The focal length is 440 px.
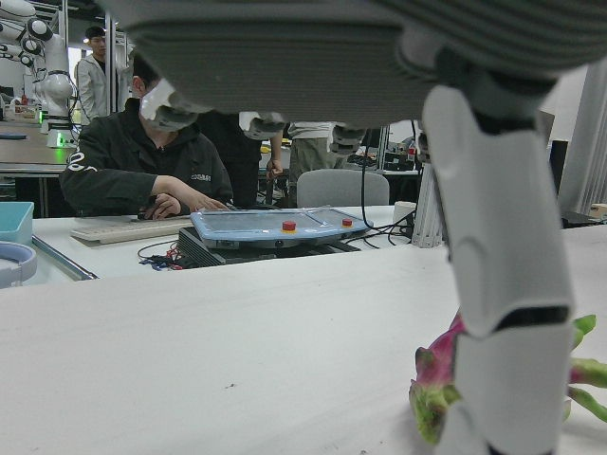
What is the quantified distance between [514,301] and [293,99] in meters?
0.06

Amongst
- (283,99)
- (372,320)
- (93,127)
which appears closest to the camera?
(283,99)

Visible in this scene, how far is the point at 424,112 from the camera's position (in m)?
0.08

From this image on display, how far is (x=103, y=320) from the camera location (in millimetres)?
520

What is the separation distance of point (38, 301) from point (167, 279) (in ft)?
0.55

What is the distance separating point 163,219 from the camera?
1.24 metres

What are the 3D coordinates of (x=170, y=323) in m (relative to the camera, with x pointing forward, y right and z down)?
(0.528, -0.163, 0.118)

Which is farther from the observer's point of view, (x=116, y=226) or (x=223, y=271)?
(x=116, y=226)

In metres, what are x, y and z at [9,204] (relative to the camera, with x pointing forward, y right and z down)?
(0.910, -0.617, -0.044)

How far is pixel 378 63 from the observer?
0.08 meters

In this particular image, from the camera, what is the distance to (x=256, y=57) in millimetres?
80

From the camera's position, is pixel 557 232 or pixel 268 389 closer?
pixel 557 232

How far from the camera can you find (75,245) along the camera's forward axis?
3.303 feet

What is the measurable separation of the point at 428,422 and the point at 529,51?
0.34 meters

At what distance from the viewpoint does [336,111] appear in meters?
0.10

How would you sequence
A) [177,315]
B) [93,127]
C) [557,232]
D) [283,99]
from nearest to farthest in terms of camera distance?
1. [557,232]
2. [283,99]
3. [177,315]
4. [93,127]

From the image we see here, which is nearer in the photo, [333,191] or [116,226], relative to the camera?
[116,226]

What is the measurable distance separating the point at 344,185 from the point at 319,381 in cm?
136.8

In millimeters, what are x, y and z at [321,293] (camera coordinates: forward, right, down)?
(661, 24, 102)

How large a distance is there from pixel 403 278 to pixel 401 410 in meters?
0.37

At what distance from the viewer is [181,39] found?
76 mm

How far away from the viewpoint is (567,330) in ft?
0.23

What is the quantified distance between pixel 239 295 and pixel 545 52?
1.933 ft
